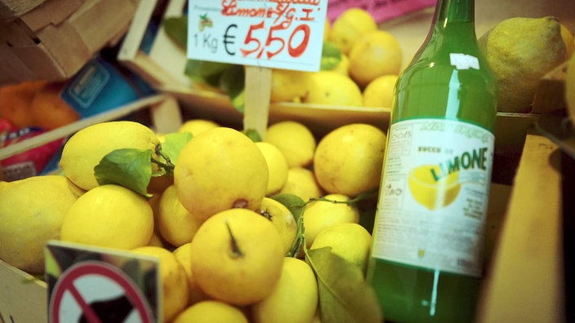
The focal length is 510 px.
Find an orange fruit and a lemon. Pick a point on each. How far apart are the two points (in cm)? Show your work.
Orange fruit: pixel (51, 108), depth ≈ 67.7 cm
Lemon: pixel (100, 147), depth ≈ 44.4 cm
Offset across the image ≈ 16.2 cm
Depth offset = 67.7 - 44.4 = 23.3 cm
Distance = sqrt(offset across the image^2 + depth offset^2) = sqrt(16.2^2 + 23.3^2) = 28.4 cm
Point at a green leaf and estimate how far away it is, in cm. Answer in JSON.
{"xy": [126, 169], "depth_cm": 41.7}
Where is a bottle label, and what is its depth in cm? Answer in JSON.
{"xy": [434, 195], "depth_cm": 39.2}
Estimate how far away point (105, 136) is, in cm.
44.7
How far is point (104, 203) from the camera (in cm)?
40.6
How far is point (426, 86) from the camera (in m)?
0.414
